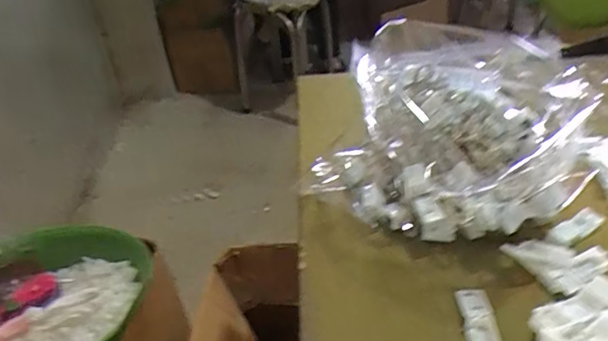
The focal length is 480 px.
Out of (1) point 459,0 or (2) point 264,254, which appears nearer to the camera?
(2) point 264,254

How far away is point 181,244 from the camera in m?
1.558

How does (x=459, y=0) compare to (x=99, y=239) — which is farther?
(x=459, y=0)

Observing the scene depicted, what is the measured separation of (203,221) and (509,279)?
1.288 m

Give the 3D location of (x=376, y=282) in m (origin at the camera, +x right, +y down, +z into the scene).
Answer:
(0.059, 0.092, 0.398)

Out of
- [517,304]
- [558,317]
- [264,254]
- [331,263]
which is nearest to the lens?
[558,317]

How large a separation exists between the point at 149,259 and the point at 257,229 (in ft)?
2.134

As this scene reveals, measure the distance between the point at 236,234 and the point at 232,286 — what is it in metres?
0.561

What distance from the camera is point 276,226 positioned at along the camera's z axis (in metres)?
1.571

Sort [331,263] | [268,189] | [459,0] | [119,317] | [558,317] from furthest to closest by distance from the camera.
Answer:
[459,0], [268,189], [119,317], [331,263], [558,317]

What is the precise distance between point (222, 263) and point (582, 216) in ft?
2.299

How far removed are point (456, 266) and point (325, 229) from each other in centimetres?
12.0

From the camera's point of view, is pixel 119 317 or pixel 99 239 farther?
pixel 99 239

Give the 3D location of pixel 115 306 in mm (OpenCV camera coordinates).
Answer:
(-346, 251, 903)

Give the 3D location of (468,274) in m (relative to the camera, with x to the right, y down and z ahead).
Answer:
(0.136, 0.086, 0.397)

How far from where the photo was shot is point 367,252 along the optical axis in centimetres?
42.4

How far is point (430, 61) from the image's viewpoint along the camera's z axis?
51.0cm

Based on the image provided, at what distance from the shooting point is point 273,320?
1071mm

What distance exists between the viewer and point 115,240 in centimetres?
101.4

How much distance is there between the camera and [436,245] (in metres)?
0.422

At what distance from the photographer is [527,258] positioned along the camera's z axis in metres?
0.386

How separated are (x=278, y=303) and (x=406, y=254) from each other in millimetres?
673

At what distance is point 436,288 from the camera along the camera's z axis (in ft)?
1.277
